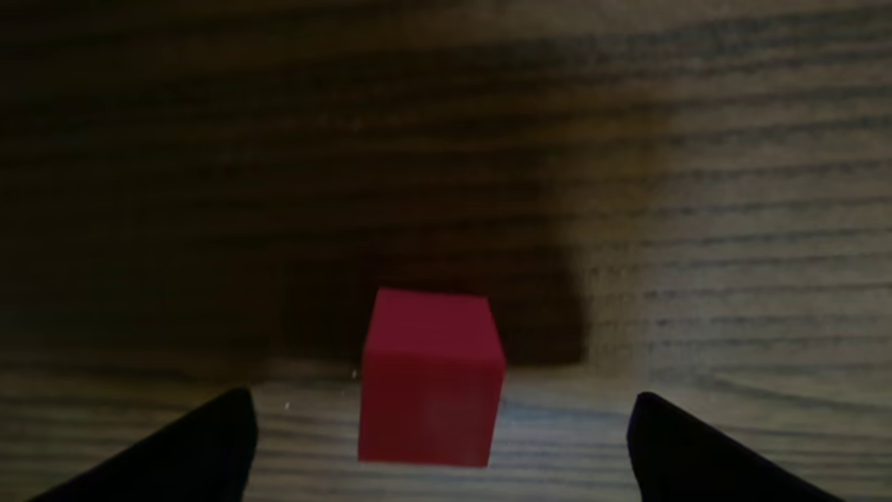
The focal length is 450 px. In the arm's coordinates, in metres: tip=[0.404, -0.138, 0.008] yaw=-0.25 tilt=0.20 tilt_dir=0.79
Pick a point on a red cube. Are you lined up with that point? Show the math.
Red cube: pixel (428, 377)
Where the gripper would land: (437, 419)
Gap right in the picture ~ -0.003 m
Gap up in the picture ~ 0.019 m
Picture right, in the arm's axes = (cos(yaw), sin(yaw)) = (cos(-0.25), sin(-0.25)) = (0.969, -0.247)
Picture up, in the arm's axes = (-sin(yaw), cos(yaw)) = (0.247, 0.969)
Move = gap right * picture right + gap up * picture up = -0.003 * (0.969, -0.247) + 0.019 * (0.247, 0.969) = (0.002, 0.019) m
Goal = tip + move = (0.404, -0.138) + (0.002, 0.019) = (0.406, -0.119) m
Distance to move = sqrt(0.002**2 + 0.019**2) = 0.019 m
Lined up (within 0.02 m)? 0.019 < 0.02, so yes
